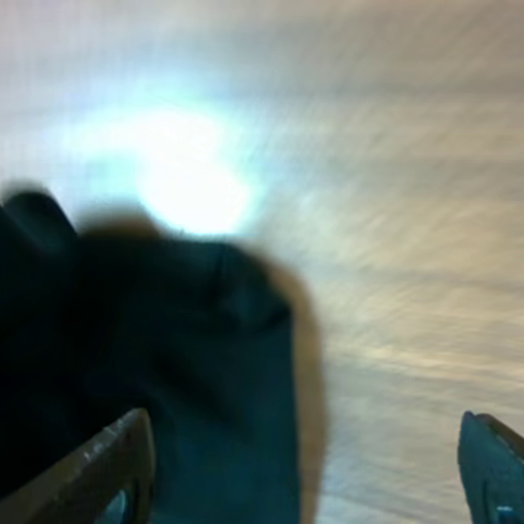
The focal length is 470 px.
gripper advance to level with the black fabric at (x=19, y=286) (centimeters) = 16
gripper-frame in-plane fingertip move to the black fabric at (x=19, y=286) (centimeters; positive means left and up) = [+17, -5]
